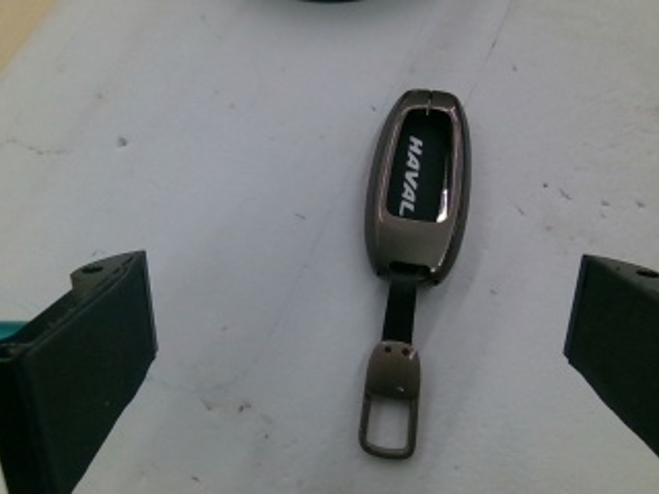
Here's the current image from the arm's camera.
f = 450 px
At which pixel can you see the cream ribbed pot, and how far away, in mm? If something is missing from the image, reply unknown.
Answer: unknown
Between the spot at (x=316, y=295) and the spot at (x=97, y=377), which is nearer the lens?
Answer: The spot at (x=97, y=377)
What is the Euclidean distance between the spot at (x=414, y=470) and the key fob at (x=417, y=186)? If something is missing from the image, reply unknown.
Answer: About 108 mm
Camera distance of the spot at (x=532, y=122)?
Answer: About 206 mm
